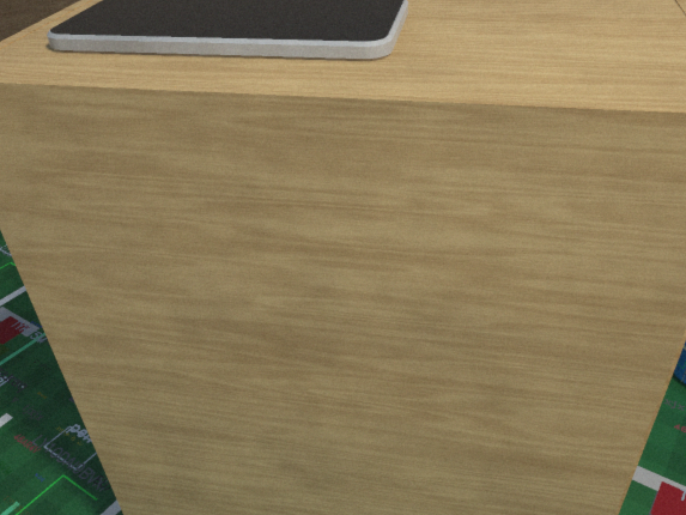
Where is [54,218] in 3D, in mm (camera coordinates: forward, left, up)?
(309, 137, 18)

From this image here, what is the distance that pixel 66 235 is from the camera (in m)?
0.313

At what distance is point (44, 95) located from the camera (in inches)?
10.64

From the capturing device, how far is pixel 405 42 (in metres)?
0.293

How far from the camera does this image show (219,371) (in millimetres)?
348

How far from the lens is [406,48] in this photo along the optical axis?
287 mm

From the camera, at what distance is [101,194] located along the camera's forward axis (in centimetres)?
29.4

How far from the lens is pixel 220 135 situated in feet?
0.866

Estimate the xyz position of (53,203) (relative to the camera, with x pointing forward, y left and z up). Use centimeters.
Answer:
(30.3, 13.5, 2.5)

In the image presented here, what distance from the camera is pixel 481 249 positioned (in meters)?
0.269

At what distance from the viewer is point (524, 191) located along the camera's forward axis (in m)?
0.250

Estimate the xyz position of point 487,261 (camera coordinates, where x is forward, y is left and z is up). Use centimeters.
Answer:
(27.2, -6.1, -0.2)
